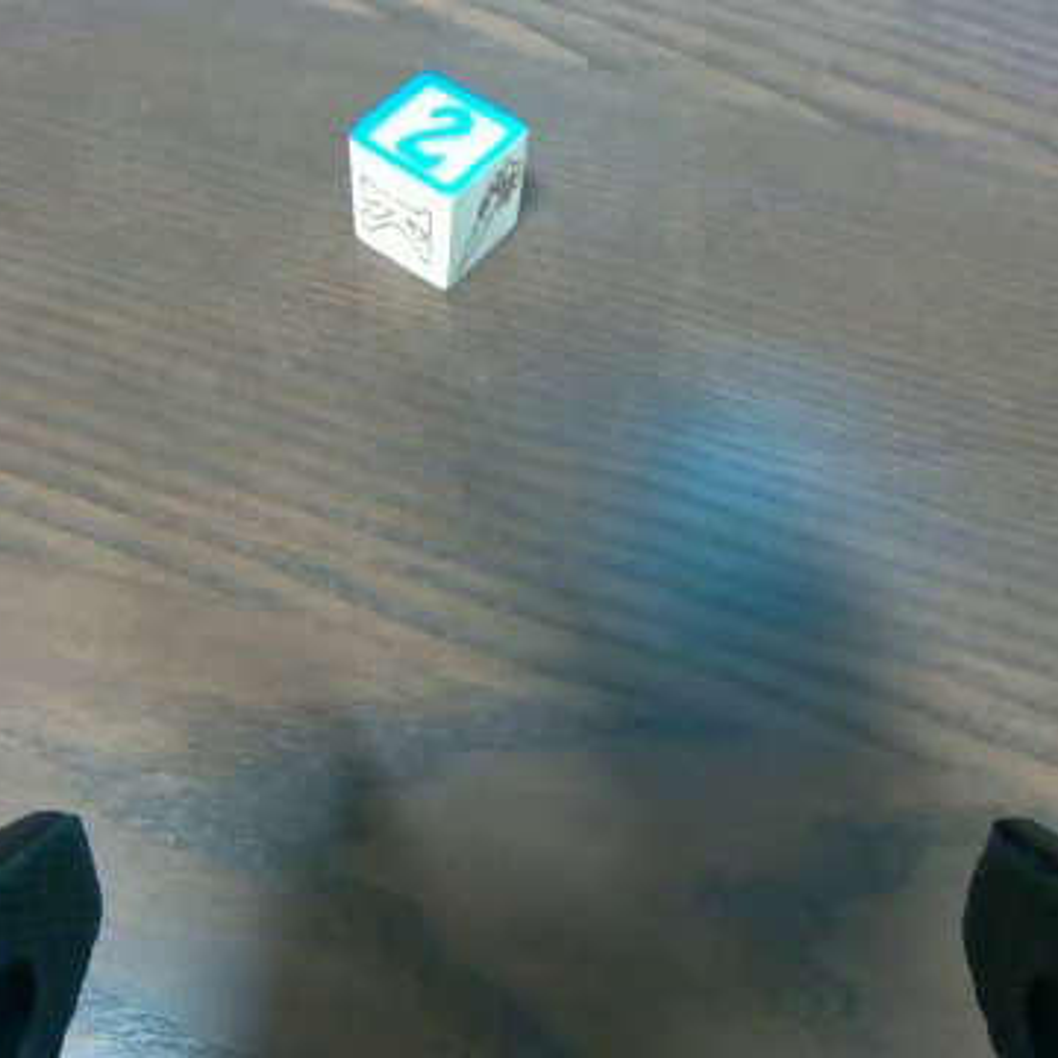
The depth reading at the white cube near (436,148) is 8.1 inches.
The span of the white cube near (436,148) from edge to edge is 1.7 inches.
